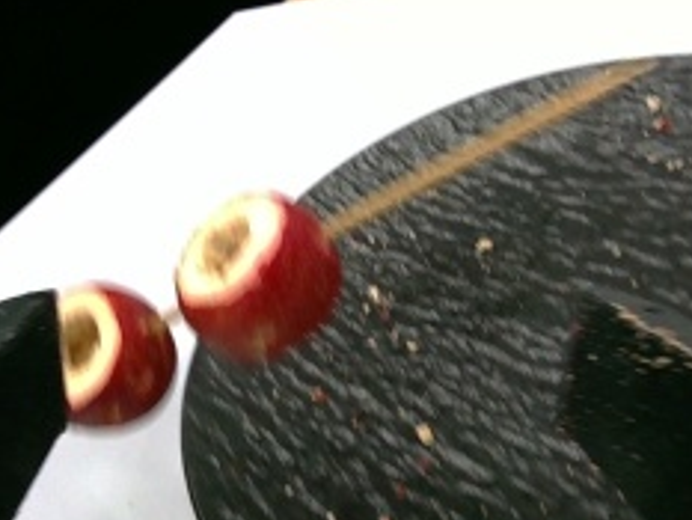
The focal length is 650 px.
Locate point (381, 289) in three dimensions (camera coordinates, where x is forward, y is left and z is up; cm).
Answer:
(22.0, -1.1, -1.0)

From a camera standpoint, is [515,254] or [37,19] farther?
[37,19]

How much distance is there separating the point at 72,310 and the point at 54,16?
3.760 ft

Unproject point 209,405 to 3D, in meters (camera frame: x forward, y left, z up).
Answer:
(0.200, 0.044, -0.046)

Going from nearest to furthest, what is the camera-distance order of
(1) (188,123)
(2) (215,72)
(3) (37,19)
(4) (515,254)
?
(4) (515,254)
(1) (188,123)
(2) (215,72)
(3) (37,19)

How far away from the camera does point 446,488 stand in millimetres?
159

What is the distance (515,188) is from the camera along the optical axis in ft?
0.739

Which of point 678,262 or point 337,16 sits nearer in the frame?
point 678,262

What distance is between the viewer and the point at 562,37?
0.310 m

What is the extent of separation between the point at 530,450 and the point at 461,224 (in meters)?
0.088

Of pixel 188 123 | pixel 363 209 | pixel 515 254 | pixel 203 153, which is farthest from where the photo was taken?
pixel 188 123

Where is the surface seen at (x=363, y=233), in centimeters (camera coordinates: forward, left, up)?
(24.1, -0.6, 1.0)

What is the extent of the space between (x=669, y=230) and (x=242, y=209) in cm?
12.2

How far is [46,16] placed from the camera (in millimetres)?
1075

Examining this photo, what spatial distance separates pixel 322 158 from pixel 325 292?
0.673 feet

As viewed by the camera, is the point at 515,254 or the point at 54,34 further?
the point at 54,34

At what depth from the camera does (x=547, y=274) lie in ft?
0.642

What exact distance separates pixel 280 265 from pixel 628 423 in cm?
6.5

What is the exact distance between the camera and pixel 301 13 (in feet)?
1.672

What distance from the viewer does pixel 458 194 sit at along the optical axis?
235 millimetres

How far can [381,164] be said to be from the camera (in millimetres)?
256

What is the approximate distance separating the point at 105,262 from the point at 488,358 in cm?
24.5

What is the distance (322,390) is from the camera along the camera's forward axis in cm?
19.7
